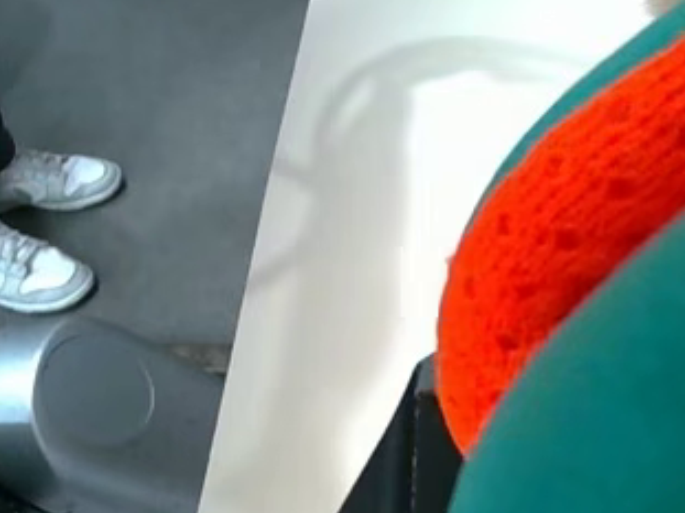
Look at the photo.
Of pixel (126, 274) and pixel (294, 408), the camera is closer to pixel (294, 408).
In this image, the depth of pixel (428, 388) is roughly 7.5 centimetres.
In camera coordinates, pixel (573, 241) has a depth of 5.7 centimetres.
